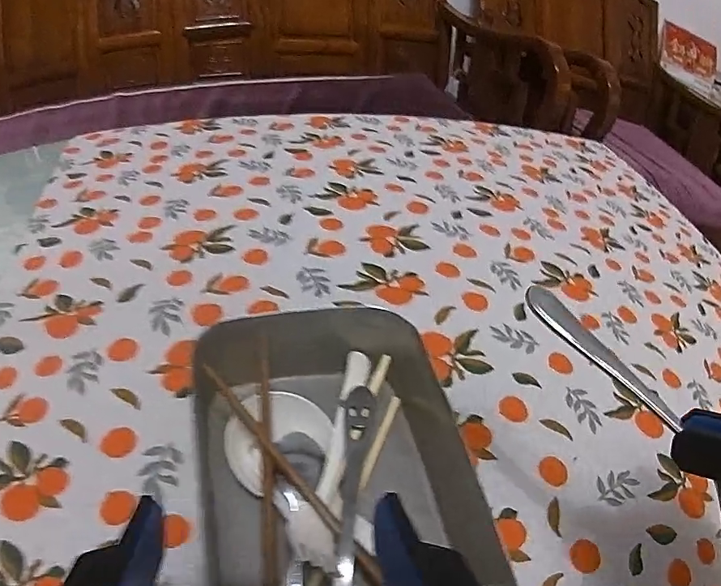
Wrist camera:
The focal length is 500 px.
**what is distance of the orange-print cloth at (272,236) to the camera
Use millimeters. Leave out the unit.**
422

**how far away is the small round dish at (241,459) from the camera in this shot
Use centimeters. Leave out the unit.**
23.0

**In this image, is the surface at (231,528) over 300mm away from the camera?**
no

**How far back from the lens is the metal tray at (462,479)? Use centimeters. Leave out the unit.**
22.2

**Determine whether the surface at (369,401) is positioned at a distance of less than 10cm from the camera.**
no

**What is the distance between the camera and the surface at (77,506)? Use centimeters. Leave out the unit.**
21.5

